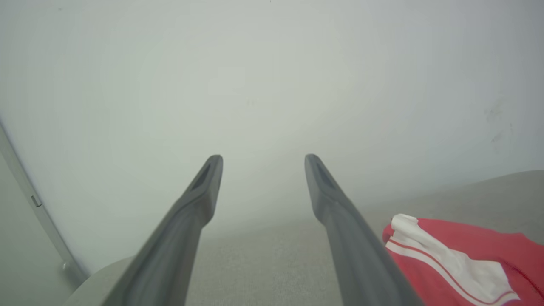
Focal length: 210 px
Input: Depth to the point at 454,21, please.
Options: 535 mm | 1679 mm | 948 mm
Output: 535 mm
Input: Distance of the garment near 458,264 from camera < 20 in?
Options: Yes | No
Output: Yes
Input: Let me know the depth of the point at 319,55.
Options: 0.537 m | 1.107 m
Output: 0.537 m
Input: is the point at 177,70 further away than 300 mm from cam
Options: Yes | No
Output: Yes
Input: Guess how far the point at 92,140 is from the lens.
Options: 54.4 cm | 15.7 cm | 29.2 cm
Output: 54.4 cm
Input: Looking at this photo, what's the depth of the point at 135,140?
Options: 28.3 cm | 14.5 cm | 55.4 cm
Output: 55.4 cm
